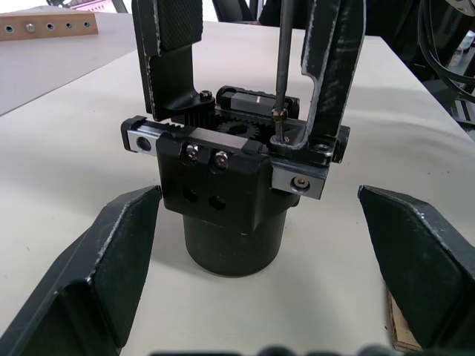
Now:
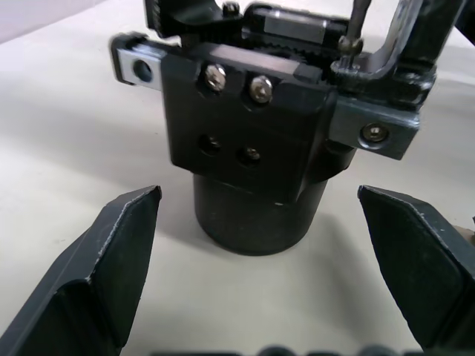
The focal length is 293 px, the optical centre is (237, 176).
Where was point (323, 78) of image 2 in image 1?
[267, 146]
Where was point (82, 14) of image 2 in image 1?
[88, 75]
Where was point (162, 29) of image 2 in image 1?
[157, 116]
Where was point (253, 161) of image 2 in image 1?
[221, 204]
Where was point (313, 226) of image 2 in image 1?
[283, 252]
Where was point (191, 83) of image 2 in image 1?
[176, 156]
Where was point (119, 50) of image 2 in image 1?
[128, 131]
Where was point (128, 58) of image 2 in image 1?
[133, 135]
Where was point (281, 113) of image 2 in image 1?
[234, 175]
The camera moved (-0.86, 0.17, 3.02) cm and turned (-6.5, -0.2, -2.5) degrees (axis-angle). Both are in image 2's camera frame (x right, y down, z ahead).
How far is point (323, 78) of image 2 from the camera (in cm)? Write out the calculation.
Same point in image 1: (267, 146)
Lens distortion: small
Corrected for the turn = (267, 146) rotated by (6.5, 0.2, 2.5) degrees = (271, 113)
Parallax in x = 271 − 323 = -52 px
Pixels from centre = 271 − 237 = 34 px
Depth = (focal length × move right − pixels from centre × move ahead) / parallax = (293 × (-0.86) − 34 × 3.02) / (-52) = (-251.98 − 102.68) / (-52) = -354.66 / (-52) = 6.8 cm
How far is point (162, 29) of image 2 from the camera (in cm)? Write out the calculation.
Same point in image 1: (157, 116)
Lens distortion: small
Corrected for the turn = (157, 116) rotated by (6.5, 0.2, 2.5) degrees = (159, 77)
Parallax in y = 77 − 29 = 48 px
Pixels from centre = 77 − 176 = -99 px
Depth = (focal length × move down − pixels from centre × move ahead) / parallax = (293 × 0.17 − (-99) × 3.02) / 48 = (49.81 − (-298.98)) / 48 = 348.79 / 48 = 7.3 cm
